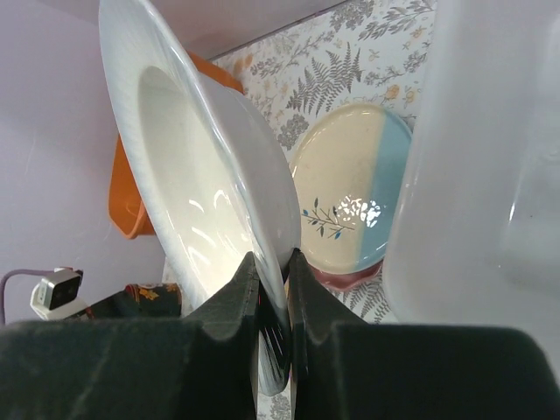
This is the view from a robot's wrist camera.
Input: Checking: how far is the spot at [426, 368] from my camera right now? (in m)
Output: About 0.031 m.
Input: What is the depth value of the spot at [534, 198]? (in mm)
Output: About 290 mm.
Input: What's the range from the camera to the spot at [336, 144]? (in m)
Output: About 0.439 m.
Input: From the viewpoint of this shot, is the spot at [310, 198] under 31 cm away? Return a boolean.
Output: False
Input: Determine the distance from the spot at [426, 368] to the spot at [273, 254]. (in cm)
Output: About 8.1 cm.
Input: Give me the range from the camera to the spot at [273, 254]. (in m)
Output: About 0.111 m.
